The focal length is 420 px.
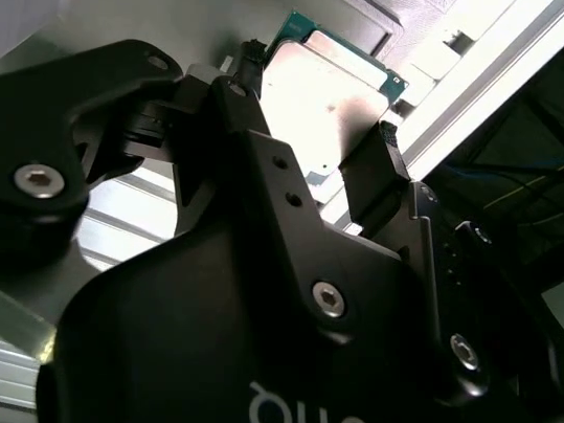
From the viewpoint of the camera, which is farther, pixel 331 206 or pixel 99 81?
pixel 331 206

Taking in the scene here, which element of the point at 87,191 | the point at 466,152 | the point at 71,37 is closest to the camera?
the point at 87,191

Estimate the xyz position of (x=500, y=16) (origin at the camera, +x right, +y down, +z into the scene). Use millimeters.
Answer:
(98, -88, 182)

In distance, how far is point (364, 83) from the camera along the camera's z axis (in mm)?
147

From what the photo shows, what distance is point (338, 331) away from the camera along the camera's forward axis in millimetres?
67

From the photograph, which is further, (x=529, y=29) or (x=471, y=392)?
(x=529, y=29)

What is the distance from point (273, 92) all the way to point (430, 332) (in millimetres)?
97

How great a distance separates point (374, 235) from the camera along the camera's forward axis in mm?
135

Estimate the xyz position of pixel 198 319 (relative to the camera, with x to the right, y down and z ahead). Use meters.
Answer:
(-0.013, 0.017, 0.065)

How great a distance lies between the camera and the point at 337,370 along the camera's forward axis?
70 mm

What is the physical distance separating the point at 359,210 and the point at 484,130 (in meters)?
1.179

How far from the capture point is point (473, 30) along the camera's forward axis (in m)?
0.186

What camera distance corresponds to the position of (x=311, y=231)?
3.20 inches

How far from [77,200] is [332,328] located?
0.045 m

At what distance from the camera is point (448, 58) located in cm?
19.5

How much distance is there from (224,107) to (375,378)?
71mm

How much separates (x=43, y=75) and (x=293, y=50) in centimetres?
8.1

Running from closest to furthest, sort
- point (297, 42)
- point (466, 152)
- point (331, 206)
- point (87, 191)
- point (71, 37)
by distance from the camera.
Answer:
point (87, 191) < point (297, 42) < point (71, 37) < point (331, 206) < point (466, 152)

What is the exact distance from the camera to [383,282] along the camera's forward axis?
0.302 ft

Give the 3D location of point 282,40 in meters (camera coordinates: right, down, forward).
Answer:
(0.000, -0.058, 0.138)

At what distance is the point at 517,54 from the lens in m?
0.193

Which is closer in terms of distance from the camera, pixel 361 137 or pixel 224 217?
pixel 224 217

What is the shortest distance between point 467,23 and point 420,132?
0.059 meters
